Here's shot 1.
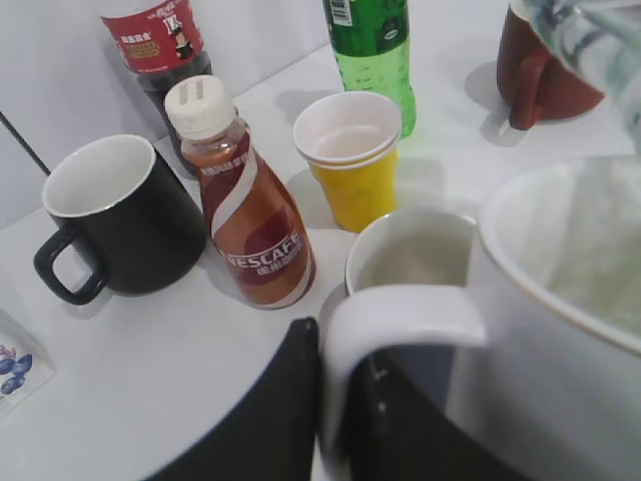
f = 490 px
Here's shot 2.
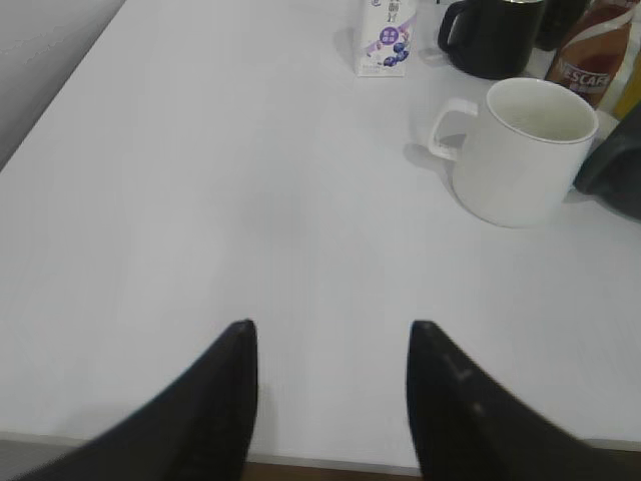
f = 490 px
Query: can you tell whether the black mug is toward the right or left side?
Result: Right
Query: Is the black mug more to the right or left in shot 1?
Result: Left
